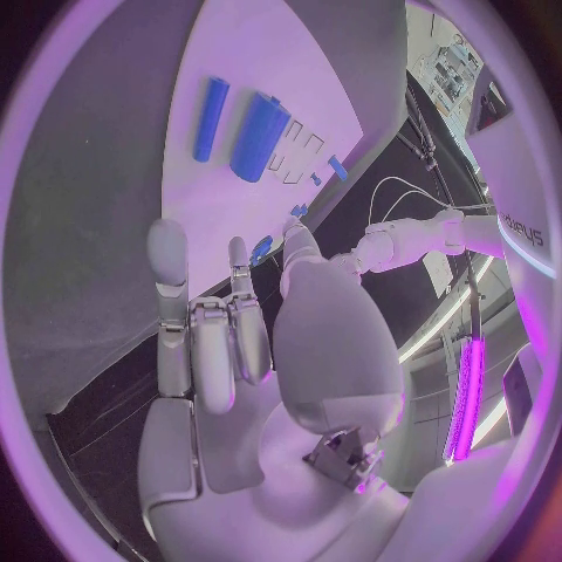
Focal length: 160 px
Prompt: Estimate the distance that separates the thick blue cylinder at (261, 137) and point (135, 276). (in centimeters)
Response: Somewhere around 18.4 cm.

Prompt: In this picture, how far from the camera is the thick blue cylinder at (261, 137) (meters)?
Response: About 0.103 m.

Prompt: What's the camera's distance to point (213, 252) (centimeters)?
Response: It's 24.7 cm away.

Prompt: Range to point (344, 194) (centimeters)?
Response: Approximately 70.8 cm.

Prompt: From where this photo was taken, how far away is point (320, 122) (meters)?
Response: The camera is 0.163 m from point (320, 122).

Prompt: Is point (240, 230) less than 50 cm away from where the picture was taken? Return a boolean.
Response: True

